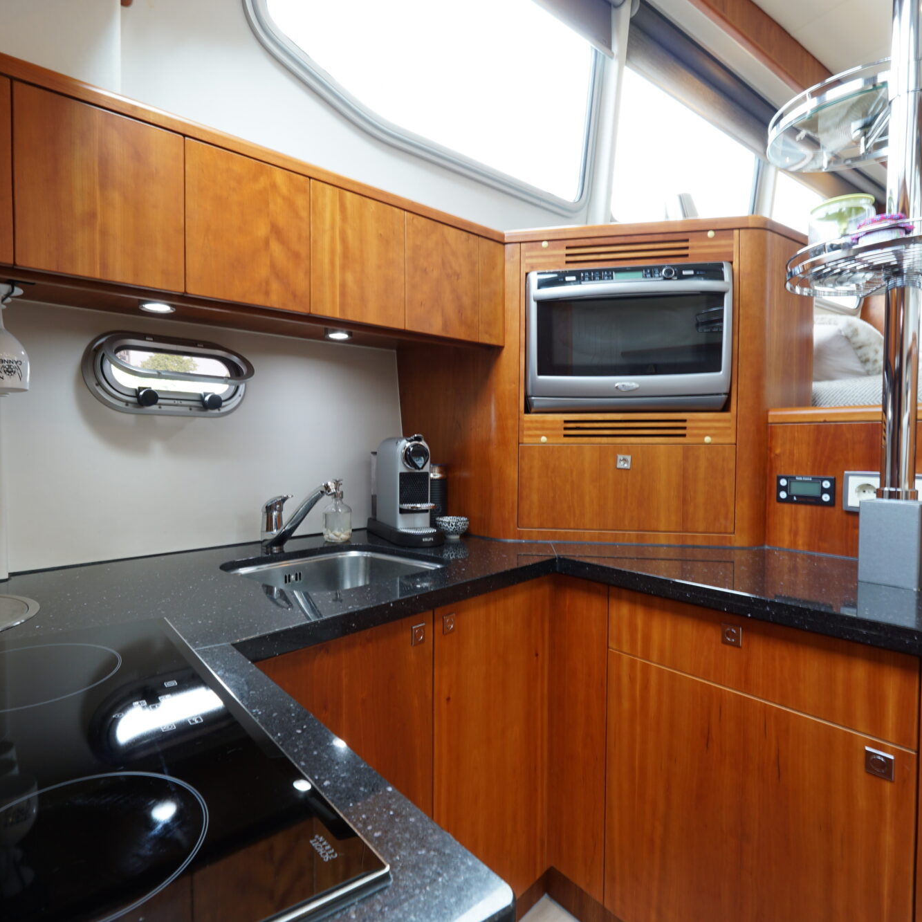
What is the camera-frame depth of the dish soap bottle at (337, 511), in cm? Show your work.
Opposite edges: (337, 479), (337, 542)
True size parallel to the image plane ≈ 16.1 cm
Apparent size = 542 - 479 = 63 px
Focal length ≈ 580 px
Depth = focal length * true size / apparent size = 580 * 16.1 / 63 = 148.2 cm
